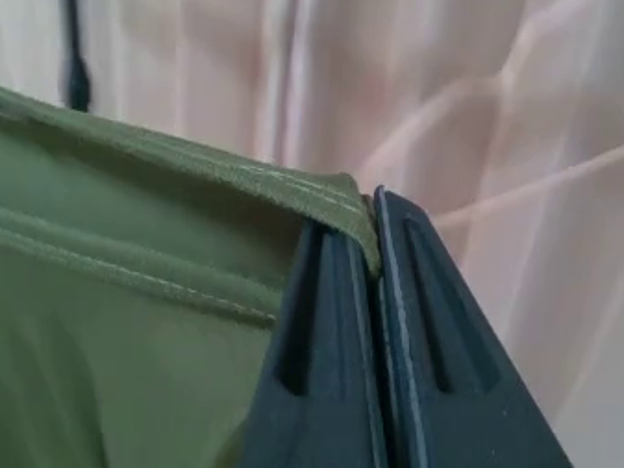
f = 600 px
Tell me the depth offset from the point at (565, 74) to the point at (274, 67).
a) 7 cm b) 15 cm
b
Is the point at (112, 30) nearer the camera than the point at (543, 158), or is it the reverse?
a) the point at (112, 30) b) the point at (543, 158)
b
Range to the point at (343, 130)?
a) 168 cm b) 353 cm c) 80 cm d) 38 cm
c
